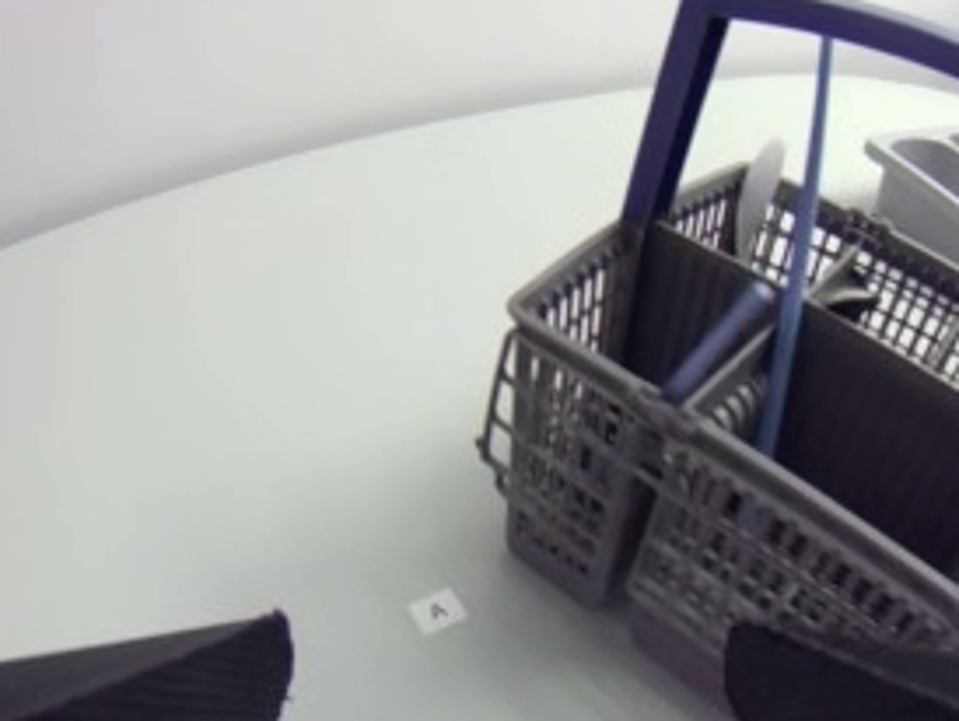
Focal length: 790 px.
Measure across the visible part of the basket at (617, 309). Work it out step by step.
Actual span ≈ 15.6 cm
Edge pixels: (511, 543), (709, 177)
Apparent span = √((709 - 511)² + (543 - 177)²) = 416 px
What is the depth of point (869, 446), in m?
0.24
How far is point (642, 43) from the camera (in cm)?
63.3
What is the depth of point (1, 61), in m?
0.38
